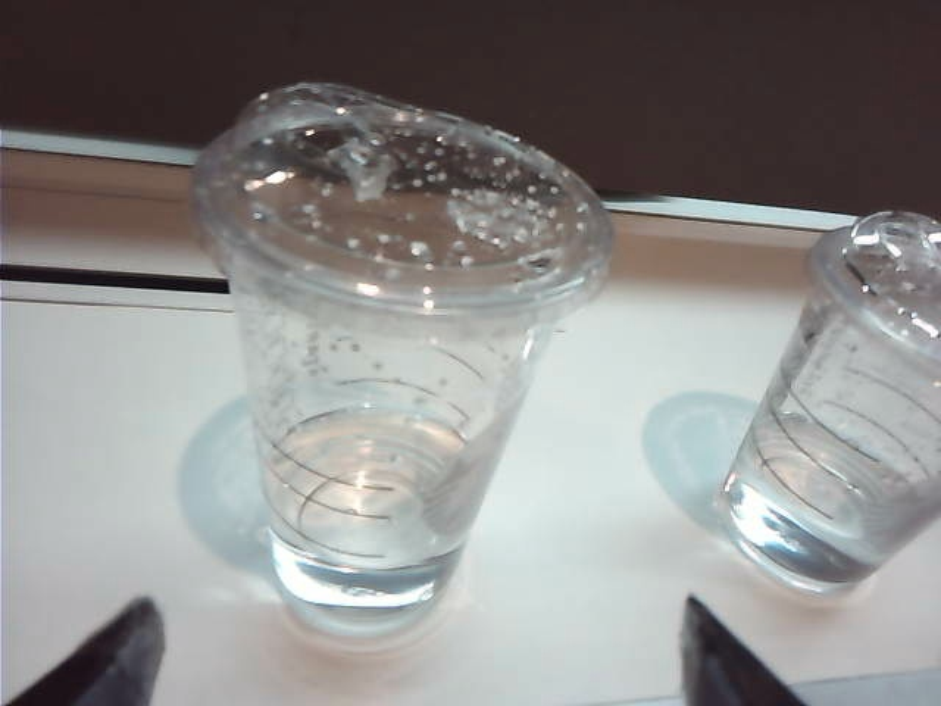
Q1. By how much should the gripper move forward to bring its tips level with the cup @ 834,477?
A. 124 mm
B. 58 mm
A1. A

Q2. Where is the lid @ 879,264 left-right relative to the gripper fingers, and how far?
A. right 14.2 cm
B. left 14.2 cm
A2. A

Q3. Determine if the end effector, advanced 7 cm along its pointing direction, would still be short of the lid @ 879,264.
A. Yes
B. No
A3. A

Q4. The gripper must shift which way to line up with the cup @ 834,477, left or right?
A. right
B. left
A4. A

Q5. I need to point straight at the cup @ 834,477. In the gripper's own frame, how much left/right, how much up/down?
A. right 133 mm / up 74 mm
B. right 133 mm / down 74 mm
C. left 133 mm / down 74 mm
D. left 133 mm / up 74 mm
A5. B

